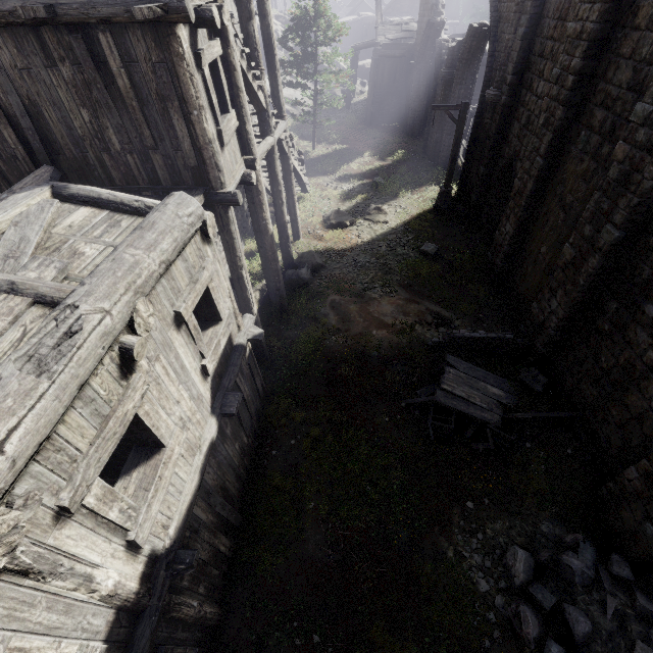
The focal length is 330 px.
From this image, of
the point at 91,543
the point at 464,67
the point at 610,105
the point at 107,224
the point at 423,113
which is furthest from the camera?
the point at 423,113

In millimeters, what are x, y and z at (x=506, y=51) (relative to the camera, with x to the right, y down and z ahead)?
(6942, -10600, 12586)

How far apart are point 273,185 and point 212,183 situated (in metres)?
4.81

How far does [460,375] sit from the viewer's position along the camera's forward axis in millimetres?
8719

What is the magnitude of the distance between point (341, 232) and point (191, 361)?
472 inches

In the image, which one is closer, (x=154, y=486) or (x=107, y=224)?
(x=154, y=486)

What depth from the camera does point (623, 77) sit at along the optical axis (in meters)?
7.30

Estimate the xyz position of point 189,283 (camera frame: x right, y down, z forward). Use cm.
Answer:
(-200, -63, 476)

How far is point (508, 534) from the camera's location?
6.89 m

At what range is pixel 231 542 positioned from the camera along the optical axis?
6070mm

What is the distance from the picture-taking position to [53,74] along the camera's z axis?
5629mm

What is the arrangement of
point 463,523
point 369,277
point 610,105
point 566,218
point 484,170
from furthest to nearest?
point 484,170 > point 369,277 > point 566,218 > point 610,105 > point 463,523

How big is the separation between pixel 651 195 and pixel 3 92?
12136 mm

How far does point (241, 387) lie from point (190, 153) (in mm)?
4705

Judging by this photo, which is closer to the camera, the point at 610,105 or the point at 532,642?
the point at 532,642

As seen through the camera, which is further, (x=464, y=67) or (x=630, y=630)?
(x=464, y=67)

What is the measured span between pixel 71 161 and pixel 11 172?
146 cm

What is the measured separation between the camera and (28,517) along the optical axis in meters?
2.45

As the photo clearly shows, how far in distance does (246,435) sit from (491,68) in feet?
58.6

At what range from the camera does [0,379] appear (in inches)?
96.7

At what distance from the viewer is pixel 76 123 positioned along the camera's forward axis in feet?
20.1

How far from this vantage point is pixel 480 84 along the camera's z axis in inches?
997

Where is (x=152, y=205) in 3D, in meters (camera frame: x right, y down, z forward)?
(-2.70, -1.88, 5.07)
